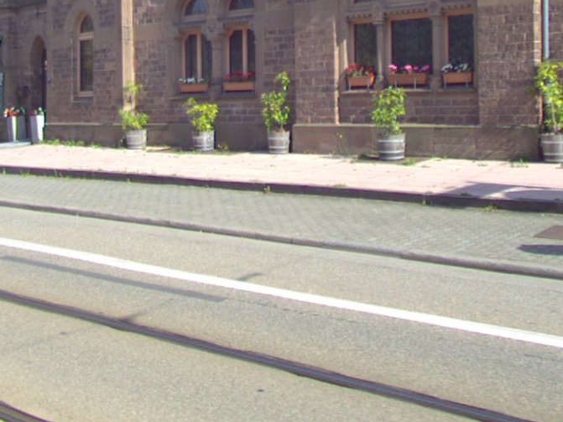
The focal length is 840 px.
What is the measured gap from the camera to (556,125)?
1396 cm

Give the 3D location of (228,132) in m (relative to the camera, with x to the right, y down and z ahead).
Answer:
(-1.21, -1.73, 18.85)

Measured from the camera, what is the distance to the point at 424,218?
10808 mm

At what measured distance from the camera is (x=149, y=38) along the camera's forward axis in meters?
20.3

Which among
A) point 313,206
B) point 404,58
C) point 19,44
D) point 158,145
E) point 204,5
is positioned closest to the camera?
point 313,206

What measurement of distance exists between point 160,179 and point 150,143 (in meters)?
6.03

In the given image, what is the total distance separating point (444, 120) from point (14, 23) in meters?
15.0

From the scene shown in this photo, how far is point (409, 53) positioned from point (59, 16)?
10804 millimetres

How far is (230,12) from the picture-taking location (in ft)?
62.6

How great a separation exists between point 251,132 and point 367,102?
319cm

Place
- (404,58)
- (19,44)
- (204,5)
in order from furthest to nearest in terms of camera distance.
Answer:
1. (19,44)
2. (204,5)
3. (404,58)

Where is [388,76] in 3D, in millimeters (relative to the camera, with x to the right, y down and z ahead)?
(2059, -2509, 16077)

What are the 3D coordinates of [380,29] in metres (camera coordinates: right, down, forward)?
(2.21, -3.95, 18.63)

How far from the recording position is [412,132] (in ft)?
51.1

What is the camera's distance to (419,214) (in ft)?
36.7

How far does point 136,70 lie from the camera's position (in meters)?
20.7

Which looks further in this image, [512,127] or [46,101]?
[46,101]

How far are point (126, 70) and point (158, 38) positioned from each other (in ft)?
4.02

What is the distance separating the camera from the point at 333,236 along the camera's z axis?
32.6ft

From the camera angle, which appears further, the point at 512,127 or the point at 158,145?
the point at 158,145

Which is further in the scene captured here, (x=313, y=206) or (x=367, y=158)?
(x=367, y=158)

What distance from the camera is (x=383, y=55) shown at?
16033mm

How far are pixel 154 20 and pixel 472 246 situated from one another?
42.8 ft
